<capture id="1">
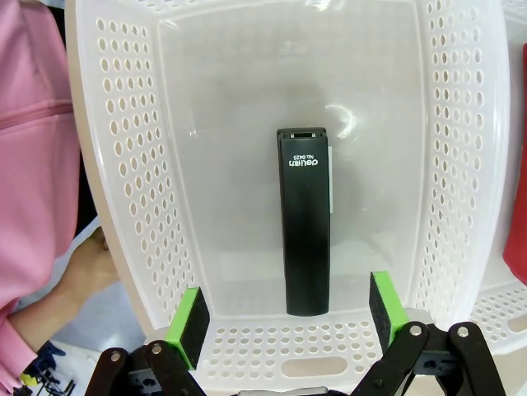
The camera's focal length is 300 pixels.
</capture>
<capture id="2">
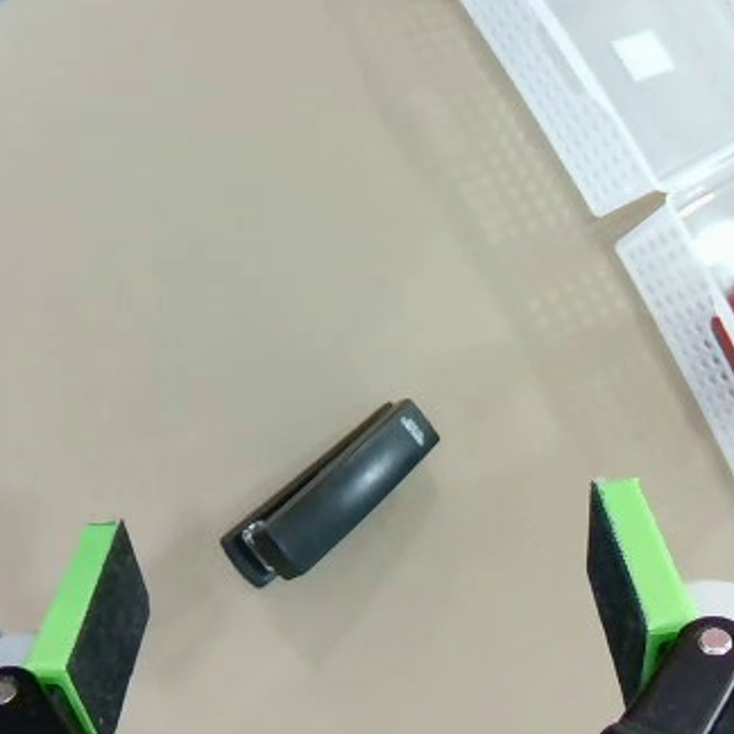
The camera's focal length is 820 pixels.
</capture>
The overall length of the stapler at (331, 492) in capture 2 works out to 5 inches.
